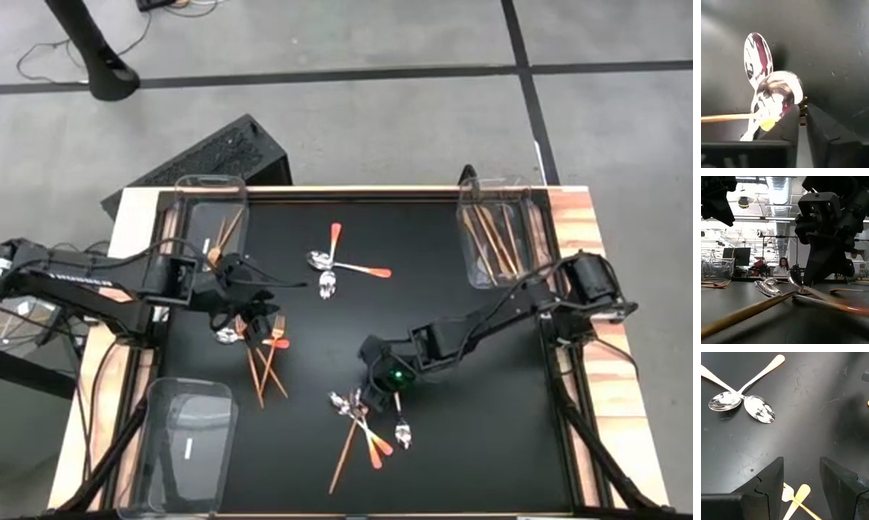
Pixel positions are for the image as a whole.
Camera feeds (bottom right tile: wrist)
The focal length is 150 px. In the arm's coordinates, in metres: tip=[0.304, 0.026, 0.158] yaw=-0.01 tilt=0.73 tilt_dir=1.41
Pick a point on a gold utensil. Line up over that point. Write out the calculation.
Gold utensil: pixel (798, 494)
Going straight down, the gripper lands at: (782, 482)
Offset right in the picture ≈ 0.028 m
Offset up in the picture ≈ -0.020 m
Picture right, in the arm's axes = (cos(yaw), sin(yaw)) = (cos(-0.01), sin(-0.01)) = (1.000, -0.010)
Picture up, in the arm's axes = (-sin(yaw), cos(yaw)) = (0.010, 1.000)
Move = offset right × picture right + offset up × picture up = 0.028 × (1.000, -0.010) + (-0.020) × (0.010, 1.000) = (0.028, -0.020) m
New position = tip + move = (0.304, 0.026) + (0.028, -0.020) = (0.332, 0.006) m
Length of the move = √(0.028² + (-0.020)²) = 0.034 m
Already lined up (within 0.02 m)? 0.034 ≥ 0.02, so no
